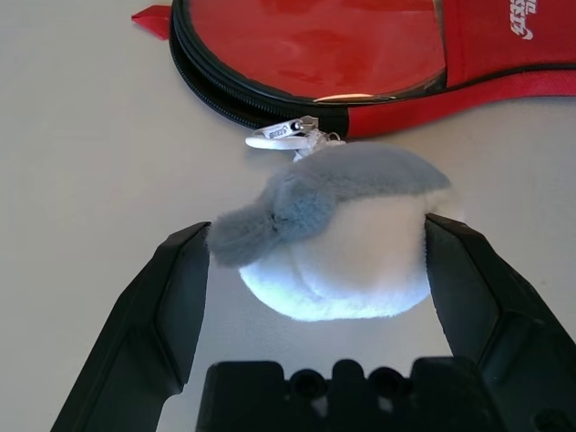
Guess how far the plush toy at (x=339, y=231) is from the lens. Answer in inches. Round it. 4
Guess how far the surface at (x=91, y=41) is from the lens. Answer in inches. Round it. 9
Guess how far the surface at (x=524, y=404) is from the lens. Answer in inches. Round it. 3
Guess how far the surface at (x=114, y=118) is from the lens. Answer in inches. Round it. 8
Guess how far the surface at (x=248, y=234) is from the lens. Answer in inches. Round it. 4
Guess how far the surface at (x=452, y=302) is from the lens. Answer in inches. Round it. 4
